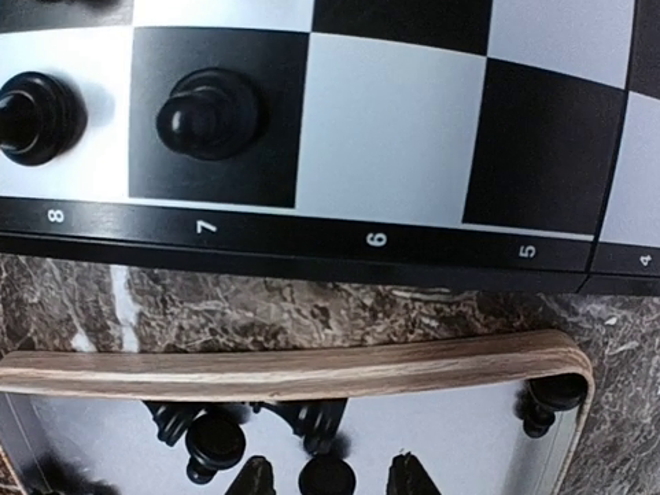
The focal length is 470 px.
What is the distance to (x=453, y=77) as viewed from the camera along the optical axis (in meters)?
0.08

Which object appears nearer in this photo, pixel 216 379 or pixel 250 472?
pixel 250 472

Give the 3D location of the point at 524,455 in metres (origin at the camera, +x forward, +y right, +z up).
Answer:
(0.132, 0.062, -0.067)

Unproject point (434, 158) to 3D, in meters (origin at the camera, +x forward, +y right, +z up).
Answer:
(0.083, 0.019, 0.016)

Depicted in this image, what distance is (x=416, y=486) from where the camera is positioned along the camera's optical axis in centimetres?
7.9

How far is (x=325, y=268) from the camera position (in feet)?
0.29

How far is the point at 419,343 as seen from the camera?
0.373 feet

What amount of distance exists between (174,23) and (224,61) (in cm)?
1.1

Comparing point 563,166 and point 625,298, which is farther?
point 625,298

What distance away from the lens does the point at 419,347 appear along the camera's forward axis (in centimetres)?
11.1

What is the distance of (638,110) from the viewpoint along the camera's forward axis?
3.16 inches

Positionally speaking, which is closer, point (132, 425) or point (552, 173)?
point (552, 173)

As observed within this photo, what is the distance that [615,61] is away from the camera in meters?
0.08

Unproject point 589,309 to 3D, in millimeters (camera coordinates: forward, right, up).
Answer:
(115, 71, -17)

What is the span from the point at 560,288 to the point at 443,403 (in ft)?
0.16

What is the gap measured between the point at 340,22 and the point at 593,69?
1.96 inches

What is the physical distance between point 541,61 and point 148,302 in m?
0.10

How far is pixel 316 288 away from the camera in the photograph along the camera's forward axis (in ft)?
0.36

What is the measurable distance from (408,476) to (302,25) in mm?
84

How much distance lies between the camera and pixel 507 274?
92mm

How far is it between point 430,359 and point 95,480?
115 mm
